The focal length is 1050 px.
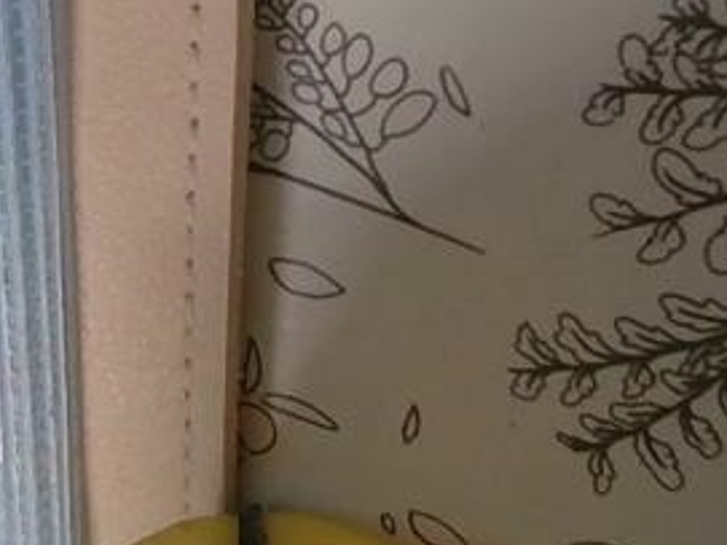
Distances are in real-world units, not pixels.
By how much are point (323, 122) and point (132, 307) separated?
2.3 cm

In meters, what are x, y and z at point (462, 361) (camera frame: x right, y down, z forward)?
(0.007, 0.007, 0.084)

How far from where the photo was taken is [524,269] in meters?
0.079

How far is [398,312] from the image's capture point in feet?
0.276

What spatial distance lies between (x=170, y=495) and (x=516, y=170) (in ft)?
0.138

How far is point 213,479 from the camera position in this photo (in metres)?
0.092

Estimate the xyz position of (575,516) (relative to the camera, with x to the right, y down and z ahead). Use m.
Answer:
(0.016, 0.019, 0.085)

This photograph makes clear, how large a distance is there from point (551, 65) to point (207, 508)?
1.89 inches

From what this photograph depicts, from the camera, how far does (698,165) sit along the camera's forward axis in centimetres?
7.3

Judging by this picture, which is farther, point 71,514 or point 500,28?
point 71,514

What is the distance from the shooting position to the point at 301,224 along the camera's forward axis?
8.4 cm

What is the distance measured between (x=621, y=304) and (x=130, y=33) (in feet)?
0.137

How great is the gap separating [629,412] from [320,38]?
36 mm

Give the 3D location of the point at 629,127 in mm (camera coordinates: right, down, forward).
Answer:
(18, -10, 73)

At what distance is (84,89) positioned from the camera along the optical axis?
8.1 centimetres

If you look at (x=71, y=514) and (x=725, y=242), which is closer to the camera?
(x=725, y=242)

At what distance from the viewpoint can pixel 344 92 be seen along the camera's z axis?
7.9 centimetres

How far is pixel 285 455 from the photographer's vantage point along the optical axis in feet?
0.303

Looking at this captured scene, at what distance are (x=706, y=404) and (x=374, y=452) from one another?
26 mm

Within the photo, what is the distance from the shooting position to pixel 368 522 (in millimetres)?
92
